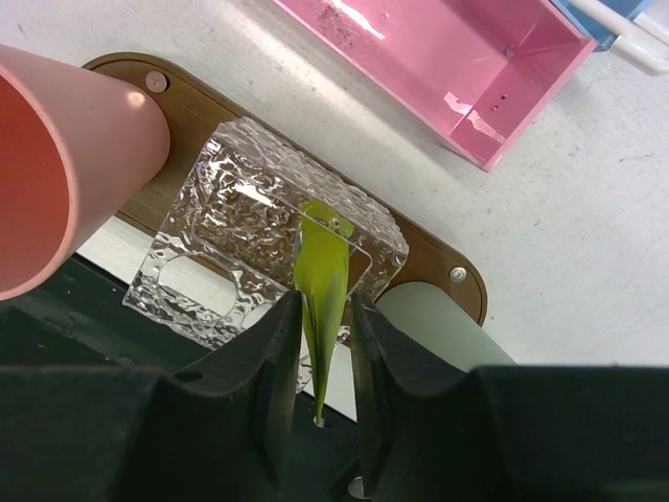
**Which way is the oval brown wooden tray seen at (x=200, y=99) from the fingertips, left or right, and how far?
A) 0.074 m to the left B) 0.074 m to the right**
A)

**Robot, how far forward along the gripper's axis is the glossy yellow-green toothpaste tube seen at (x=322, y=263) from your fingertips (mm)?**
13 mm

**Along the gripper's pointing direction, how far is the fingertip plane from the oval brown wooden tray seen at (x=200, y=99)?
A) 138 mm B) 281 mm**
A)

